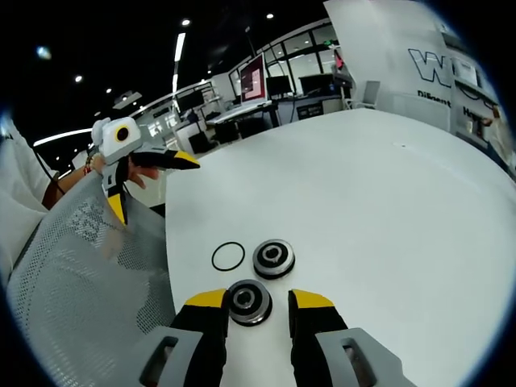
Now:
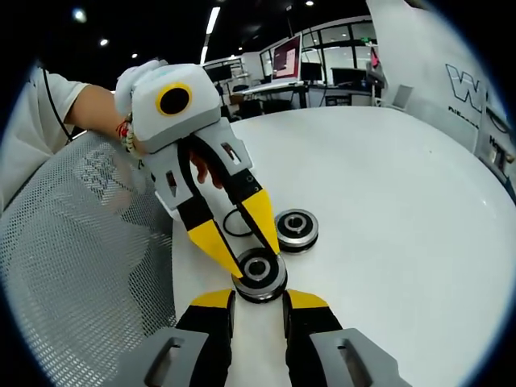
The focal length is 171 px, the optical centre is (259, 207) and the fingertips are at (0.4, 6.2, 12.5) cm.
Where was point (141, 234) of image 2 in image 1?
[141, 278]
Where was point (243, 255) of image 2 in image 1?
[231, 288]
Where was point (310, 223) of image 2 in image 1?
[286, 251]
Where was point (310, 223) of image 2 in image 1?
[285, 251]
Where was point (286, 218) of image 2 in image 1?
[264, 250]
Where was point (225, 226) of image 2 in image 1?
[213, 262]
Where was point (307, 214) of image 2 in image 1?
[282, 242]
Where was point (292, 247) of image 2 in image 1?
[272, 275]
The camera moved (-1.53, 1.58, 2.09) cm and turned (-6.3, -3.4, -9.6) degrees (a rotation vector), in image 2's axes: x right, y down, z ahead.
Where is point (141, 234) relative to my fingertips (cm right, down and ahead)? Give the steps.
Same point in image 1: (141, 278)
Lens distortion: too large to triangulate
Depth by eye ~ 18.0 cm
Right of the camera ~ -15.1 cm
Down from the camera ~ 3.4 cm
Offset = (right, down, depth) - fingertips = (-15.1, 3.4, 18.0) - (0.4, 6.2, 12.5) = (-15.5, -2.8, 5.5) cm
Between the fingers? no
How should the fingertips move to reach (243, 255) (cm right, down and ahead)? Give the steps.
Same point in image 1: (231, 288)
Lens distortion: too large to triangulate
Depth by eye ~ 13.2 cm
Right of the camera = (x - centre x) * depth / focal length = (243 - 259) * 13.2 / 171 = -1.2 cm
Down from the camera = (y - centre y) * depth / focal length = (255 - 207) * 13.2 / 171 = 3.7 cm
Offset = (right, down, depth) - fingertips = (-1.2, 3.7, 13.2) - (0.4, 6.2, 12.5) = (-1.6, -2.5, 0.7) cm
Between the fingers? no
